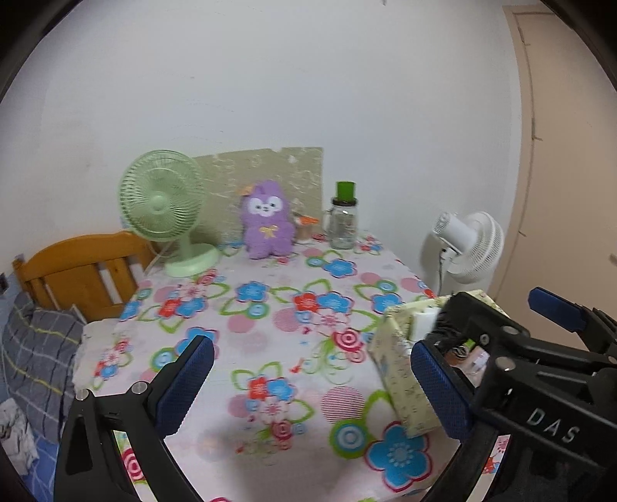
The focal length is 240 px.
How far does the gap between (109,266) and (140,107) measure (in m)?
0.549

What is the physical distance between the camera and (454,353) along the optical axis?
0.246 metres

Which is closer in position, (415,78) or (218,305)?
(218,305)

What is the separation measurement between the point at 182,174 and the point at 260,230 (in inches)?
10.04

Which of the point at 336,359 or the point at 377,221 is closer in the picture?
the point at 336,359

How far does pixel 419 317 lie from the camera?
29.1 cm

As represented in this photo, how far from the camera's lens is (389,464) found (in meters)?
0.195

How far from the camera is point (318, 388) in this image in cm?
30.2

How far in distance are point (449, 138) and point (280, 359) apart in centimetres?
94.2

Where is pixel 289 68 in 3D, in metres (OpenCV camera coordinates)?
(-0.062, -0.588, 0.506)

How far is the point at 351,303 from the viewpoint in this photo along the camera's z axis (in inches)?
18.39

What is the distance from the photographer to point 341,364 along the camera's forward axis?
1.108ft

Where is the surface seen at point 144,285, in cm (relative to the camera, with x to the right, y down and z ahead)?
(-44.3, 4.2, 52.0)

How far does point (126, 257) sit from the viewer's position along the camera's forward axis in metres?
0.647

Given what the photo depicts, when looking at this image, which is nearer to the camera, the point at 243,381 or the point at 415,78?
the point at 243,381

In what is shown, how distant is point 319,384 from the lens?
307 millimetres

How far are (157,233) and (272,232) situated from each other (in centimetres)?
29.5
